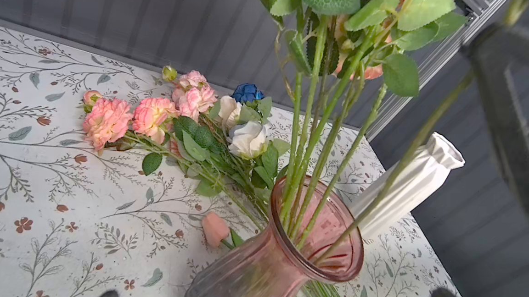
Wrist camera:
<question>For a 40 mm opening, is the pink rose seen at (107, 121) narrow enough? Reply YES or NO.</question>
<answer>NO</answer>
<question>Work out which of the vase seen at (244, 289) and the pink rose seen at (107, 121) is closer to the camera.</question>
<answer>the vase</answer>
